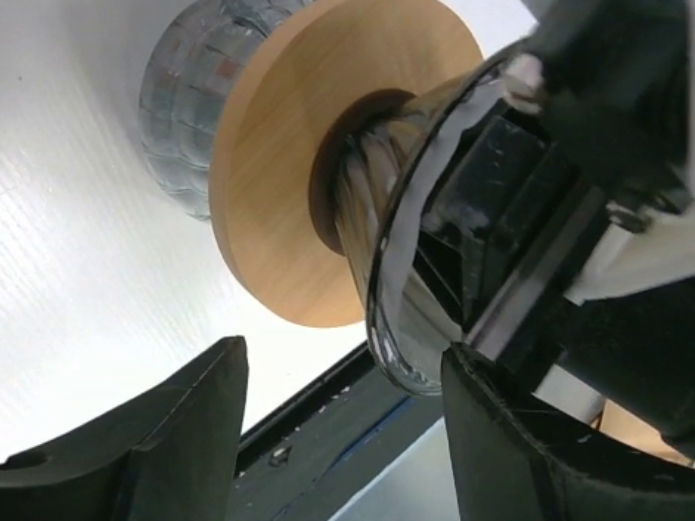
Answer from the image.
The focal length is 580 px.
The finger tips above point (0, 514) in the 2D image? Yes.
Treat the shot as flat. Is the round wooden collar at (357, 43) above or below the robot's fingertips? Above.
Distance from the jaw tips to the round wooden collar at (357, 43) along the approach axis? Approximately 0.085 m.
